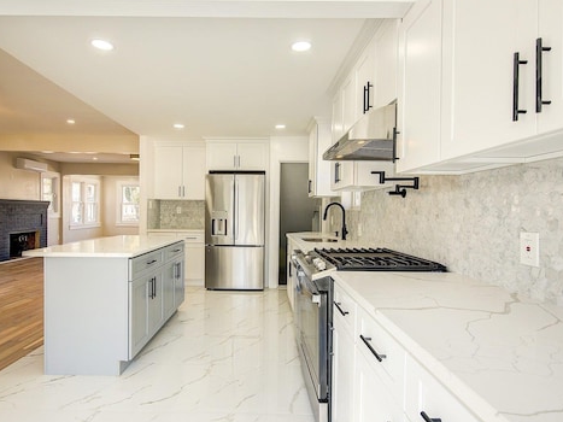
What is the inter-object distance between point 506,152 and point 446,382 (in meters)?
0.84

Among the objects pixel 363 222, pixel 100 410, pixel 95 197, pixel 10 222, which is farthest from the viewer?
pixel 95 197

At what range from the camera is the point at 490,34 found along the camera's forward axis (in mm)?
1110

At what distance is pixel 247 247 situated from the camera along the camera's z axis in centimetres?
536

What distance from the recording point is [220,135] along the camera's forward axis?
18.0 feet

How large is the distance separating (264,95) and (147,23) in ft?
5.12

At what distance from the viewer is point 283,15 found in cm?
179

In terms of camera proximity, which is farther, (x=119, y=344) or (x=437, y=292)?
(x=119, y=344)

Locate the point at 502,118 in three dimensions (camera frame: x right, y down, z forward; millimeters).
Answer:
(622, -262, 1059)

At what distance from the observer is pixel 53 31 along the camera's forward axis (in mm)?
2160

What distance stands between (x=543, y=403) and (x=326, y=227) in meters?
4.38

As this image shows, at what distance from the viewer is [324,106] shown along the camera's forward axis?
390 cm

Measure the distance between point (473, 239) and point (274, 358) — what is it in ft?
6.35

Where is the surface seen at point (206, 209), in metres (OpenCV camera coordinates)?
(-1.15, -0.03, 5.34)

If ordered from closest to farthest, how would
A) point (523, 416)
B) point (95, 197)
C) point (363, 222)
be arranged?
1. point (523, 416)
2. point (363, 222)
3. point (95, 197)

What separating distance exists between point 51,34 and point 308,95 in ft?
7.16

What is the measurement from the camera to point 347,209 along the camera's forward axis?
13.1 feet

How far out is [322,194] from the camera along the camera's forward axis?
4303 mm

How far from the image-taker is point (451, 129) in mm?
1332

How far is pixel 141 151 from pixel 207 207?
1451 millimetres

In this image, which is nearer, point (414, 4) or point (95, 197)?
point (414, 4)

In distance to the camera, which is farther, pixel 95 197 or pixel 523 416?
pixel 95 197

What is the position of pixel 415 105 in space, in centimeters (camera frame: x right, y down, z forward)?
(59, -47, 163)
